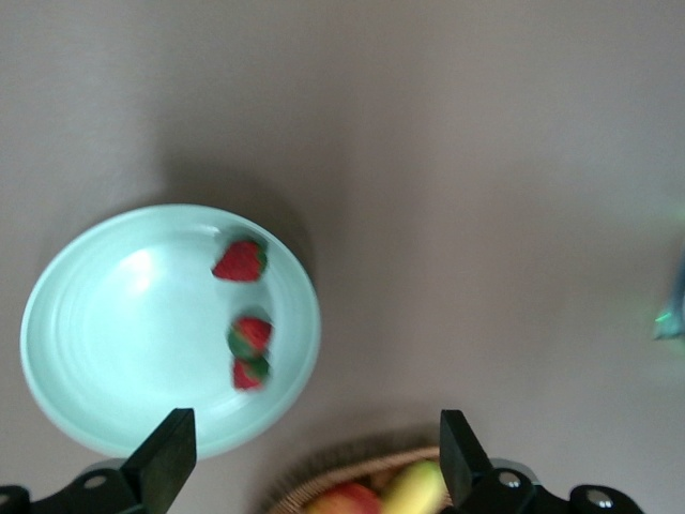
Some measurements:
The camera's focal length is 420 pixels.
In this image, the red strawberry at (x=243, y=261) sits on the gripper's left.
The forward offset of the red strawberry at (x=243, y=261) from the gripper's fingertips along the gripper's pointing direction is 5 inches.
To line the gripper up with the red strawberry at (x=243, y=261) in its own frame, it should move 2 inches to the left and 2 inches up.
